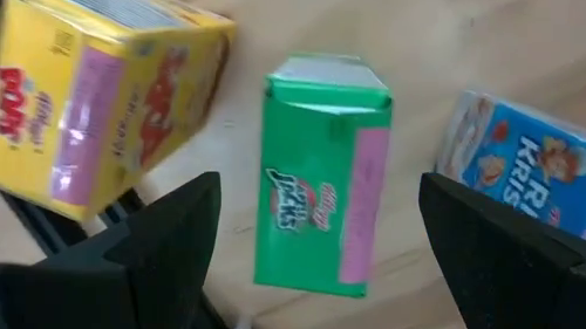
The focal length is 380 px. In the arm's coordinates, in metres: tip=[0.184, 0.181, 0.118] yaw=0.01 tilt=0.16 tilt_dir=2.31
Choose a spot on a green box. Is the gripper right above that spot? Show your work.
Green box: pixel (328, 98)
Where the gripper would land: (326, 185)
Error right in the image ≈ 0.000 m
Error up in the image ≈ 0.026 m
Image right, in the arm's axes = (cos(yaw), sin(yaw)) = (cos(0.01), sin(0.01)) = (1.000, 0.010)
Image up, in the arm's axes = (-sin(yaw), cos(yaw)) = (-0.010, 1.000)
Move = error right × image right + error up × image up = 0.000 × (1.000, 0.010) + 0.026 × (-0.010, 1.000) = (0.000, 0.026) m
Target = tip + move = (0.184, 0.181) + (0.000, 0.026) = (0.184, 0.207) m
Distance to move = √(0.000² + 0.026²) = 0.026 m
Lined up (within 0.02 m)? 0.026 ≥ 0.02, so no
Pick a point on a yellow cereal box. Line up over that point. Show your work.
Yellow cereal box: pixel (113, 56)
Where the gripper would land: (326, 185)
Error right in the image ≈ -0.067 m
Error up in the image ≈ 0.038 m
Image right, in the arm's axes = (cos(yaw), sin(yaw)) = (cos(0.01), sin(0.01)) = (1.000, 0.010)
Image up, in the arm's axes = (-sin(yaw), cos(yaw)) = (-0.010, 1.000)
Move = error right × image right + error up × image up = -0.067 × (1.000, 0.010) + 0.038 × (-0.010, 1.000) = (-0.067, 0.037) m
Target = tip + move = (0.184, 0.181) + (-0.067, 0.037) = (0.117, 0.218) m
Distance to move = √((-0.067)² + 0.037²) = 0.077 m
Lined up before moving (within 0.02 m)? 0.077 ≥ 0.02, so no
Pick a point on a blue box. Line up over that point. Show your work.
Blue box: pixel (576, 179)
Where the gripper would land: (326, 185)
Error right in the image ≈ 0.080 m
Error up in the image ≈ -0.002 m
Image right, in the arm's axes = (cos(yaw), sin(yaw)) = (cos(0.01), sin(0.01)) = (1.000, 0.010)
Image up, in the arm's axes = (-sin(yaw), cos(yaw)) = (-0.010, 1.000)
Move = error right × image right + error up × image up = 0.080 × (1.000, 0.010) + (-0.002) × (-0.010, 1.000) = (0.080, -0.001) m
Target = tip + move = (0.184, 0.181) + (0.080, -0.001) = (0.264, 0.180) m
Distance to move = √(0.080² + (-0.001)²) = 0.080 m
Lined up before moving (within 0.02 m)? 0.080 ≥ 0.02, so no
